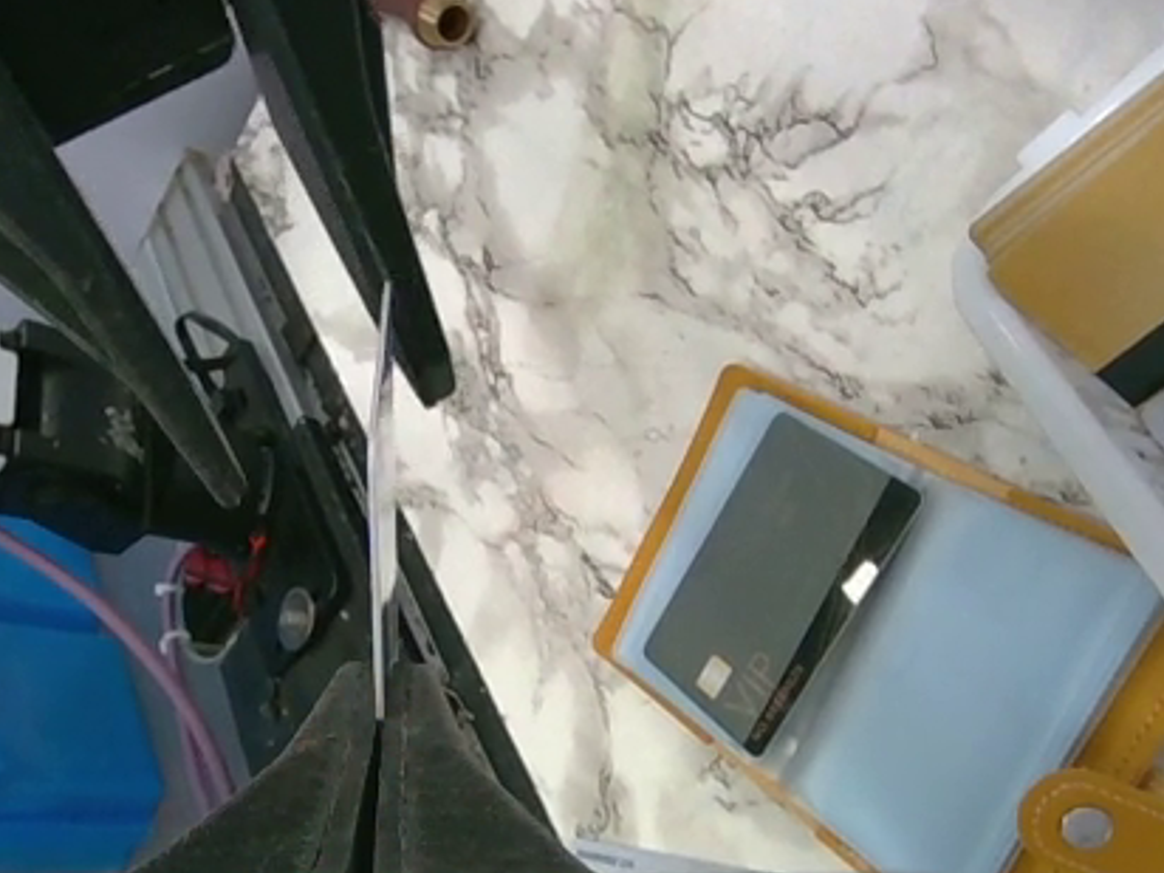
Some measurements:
The length of the black card at pixel (809, 529) is about eight centimetres.
Measured from the camera, the black card at pixel (809, 529) is thirty-one centimetres away.
